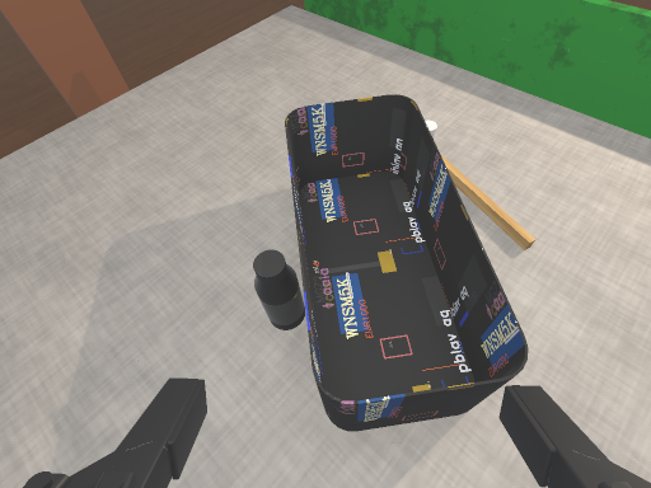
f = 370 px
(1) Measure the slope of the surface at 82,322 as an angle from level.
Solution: 0°
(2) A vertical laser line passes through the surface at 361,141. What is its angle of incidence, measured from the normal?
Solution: 90°
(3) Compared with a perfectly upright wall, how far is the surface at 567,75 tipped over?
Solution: 0°
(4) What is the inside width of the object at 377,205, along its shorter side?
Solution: 15.3 centimeters
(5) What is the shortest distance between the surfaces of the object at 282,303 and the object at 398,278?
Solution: 0.8 centimeters
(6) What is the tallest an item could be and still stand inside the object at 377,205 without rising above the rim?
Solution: 12.6 centimeters
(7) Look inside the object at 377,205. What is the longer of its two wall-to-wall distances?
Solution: 33.5 centimeters
